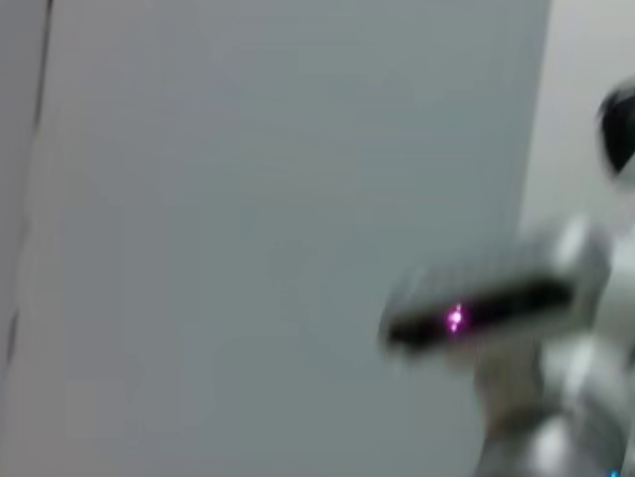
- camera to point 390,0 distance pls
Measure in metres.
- about 0.885 metres
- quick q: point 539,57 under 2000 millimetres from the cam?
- yep
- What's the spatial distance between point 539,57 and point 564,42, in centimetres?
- about 179.2 centimetres
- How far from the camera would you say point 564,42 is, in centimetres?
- about 262.4 centimetres
